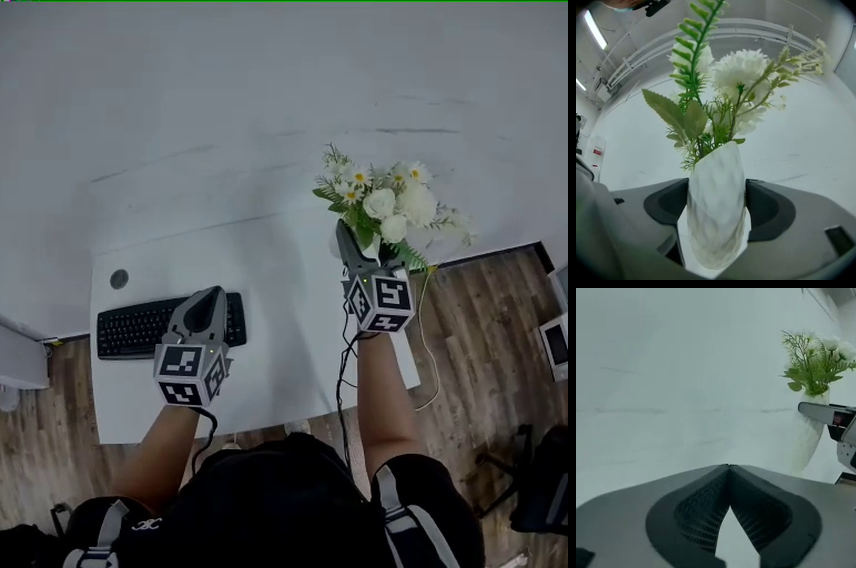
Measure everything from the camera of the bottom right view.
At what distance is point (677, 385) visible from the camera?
1.580 feet

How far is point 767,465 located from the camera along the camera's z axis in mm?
765

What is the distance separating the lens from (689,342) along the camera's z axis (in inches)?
18.55

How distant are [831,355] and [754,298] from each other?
0.686 meters

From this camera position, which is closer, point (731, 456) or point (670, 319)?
point (670, 319)

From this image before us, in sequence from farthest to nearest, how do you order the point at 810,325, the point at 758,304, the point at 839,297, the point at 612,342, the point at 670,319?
the point at 839,297 > the point at 810,325 > the point at 758,304 > the point at 670,319 > the point at 612,342

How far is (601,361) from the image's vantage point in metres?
0.354

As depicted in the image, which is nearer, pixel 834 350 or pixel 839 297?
pixel 834 350

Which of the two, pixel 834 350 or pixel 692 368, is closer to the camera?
pixel 834 350

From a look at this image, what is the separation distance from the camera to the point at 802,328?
2.727ft

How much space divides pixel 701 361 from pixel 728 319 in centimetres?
25.2

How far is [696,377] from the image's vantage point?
508 millimetres

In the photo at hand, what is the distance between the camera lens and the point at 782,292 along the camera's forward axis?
0.683m

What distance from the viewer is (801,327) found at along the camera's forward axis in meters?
0.822

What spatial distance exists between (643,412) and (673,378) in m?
0.149

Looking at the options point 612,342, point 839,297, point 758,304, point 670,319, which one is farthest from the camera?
point 839,297

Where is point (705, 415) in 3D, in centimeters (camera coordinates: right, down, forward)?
(-3.8, -4.8, 55.0)

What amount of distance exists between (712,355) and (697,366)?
86 mm

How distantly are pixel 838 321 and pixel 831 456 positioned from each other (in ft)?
6.798

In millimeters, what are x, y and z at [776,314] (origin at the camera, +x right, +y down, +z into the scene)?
(372, -691, 670)

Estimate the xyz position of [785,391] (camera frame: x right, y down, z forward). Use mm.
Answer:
(405, -200, 774)

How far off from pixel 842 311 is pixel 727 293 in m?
2.629

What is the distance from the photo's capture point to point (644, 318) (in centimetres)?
38.0
